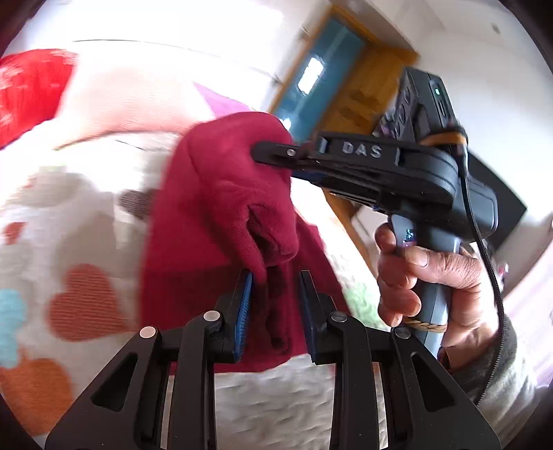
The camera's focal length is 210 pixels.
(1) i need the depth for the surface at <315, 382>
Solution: 181 mm
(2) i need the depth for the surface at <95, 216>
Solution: 207 mm
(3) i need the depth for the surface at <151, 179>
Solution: 302 mm
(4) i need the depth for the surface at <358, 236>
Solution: 1683 mm
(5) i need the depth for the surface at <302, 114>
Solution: 2916 mm
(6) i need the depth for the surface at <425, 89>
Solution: 88 mm
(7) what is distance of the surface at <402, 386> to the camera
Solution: 40 mm
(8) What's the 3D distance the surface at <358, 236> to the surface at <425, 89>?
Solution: 1717 mm
